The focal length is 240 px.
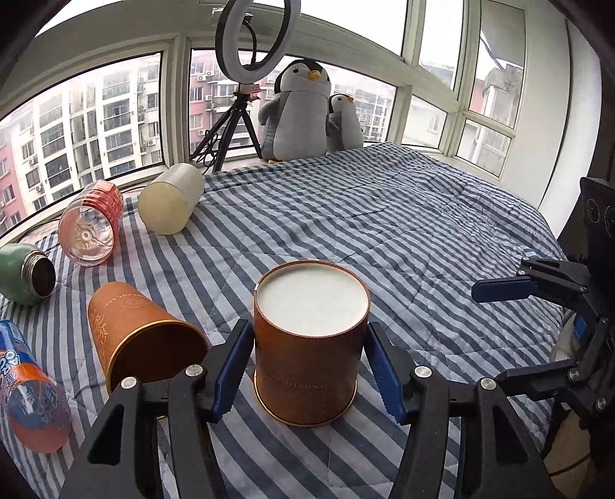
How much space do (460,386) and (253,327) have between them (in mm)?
97

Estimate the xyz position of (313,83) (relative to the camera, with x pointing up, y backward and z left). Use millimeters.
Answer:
(437, -461, -12)

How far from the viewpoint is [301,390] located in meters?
0.104

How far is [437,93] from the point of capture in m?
0.906

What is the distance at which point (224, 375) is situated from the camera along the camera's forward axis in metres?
0.073

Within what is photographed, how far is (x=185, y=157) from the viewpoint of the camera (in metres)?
0.465

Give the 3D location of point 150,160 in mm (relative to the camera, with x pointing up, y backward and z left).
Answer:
(243, -440, 384)

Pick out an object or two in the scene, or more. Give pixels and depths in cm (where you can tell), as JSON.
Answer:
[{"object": "ring light tripod", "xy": [246, 96]}, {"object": "soda bottle", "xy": [27, 395]}, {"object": "orange-brown paper cup", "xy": [308, 353], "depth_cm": 9.0}]

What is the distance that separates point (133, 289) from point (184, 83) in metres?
0.481

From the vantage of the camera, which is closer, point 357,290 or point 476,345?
point 357,290

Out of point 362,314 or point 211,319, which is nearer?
point 362,314

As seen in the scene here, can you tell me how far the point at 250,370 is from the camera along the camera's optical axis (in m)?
0.153

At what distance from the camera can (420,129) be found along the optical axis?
1.106 metres

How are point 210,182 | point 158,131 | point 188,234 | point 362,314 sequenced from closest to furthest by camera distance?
point 362,314 < point 188,234 < point 210,182 < point 158,131

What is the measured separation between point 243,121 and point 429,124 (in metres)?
1.223

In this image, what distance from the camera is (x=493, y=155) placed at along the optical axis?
1.125m

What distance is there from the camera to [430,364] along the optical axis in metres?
0.163

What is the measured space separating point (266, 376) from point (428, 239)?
1.012 ft
